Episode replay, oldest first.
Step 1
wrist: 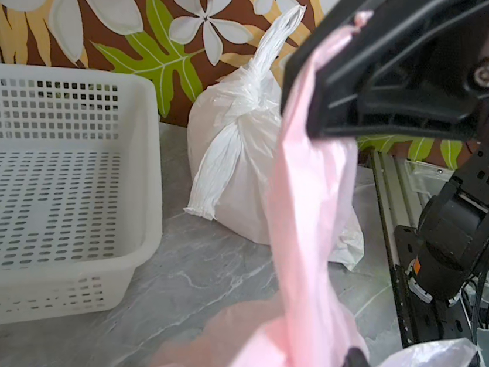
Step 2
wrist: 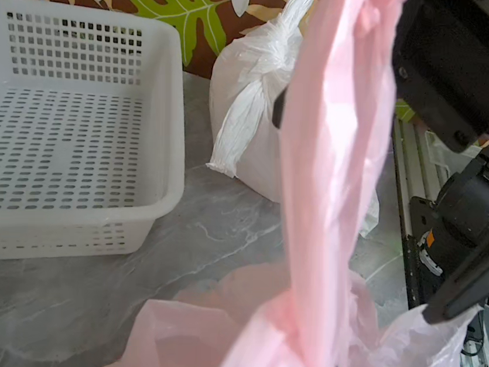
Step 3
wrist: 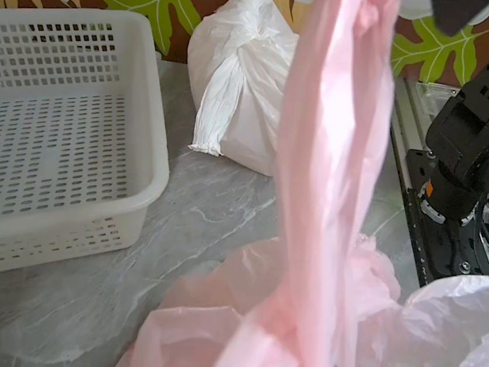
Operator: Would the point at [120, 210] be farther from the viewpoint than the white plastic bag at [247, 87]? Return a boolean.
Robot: false
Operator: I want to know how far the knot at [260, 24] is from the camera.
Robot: 48.1 cm
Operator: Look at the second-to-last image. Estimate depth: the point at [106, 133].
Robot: 55.7 cm
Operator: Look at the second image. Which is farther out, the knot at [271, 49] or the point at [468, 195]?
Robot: the knot at [271, 49]
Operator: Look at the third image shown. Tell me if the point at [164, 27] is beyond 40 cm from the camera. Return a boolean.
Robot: true
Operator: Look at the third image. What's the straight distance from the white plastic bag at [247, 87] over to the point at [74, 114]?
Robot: 26.2 cm
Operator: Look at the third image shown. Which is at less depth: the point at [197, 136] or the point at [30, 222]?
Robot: the point at [30, 222]
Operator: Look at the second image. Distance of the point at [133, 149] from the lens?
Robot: 54.8 cm
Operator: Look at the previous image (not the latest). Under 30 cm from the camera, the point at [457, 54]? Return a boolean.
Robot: true
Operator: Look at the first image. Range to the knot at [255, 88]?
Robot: 51.5 cm
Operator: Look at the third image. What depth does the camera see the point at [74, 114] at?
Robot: 57.9 cm
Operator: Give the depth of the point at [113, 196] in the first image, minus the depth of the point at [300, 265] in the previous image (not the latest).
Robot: 49.0 cm
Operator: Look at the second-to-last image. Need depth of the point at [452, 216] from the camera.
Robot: 41.8 cm
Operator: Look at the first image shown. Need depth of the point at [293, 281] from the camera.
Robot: 8.2 cm
